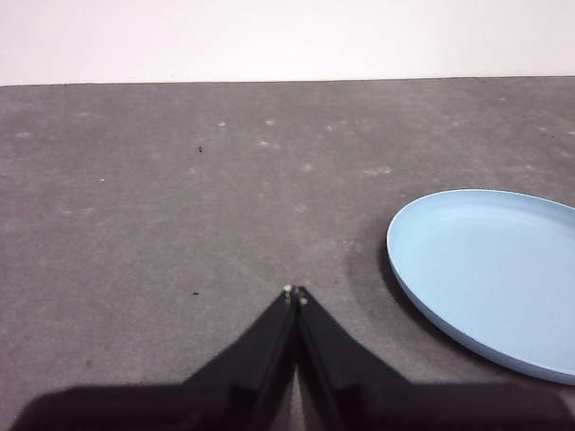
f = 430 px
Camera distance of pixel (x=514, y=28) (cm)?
I'd say 76.9 cm.
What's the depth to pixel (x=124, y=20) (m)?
Its depth is about 0.668 m.
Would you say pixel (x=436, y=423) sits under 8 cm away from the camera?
Yes.
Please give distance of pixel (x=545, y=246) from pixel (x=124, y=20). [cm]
Just about 64.7 cm.
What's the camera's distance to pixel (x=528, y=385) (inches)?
Roughly 9.6 in from the viewpoint.
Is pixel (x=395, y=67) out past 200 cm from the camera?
No.
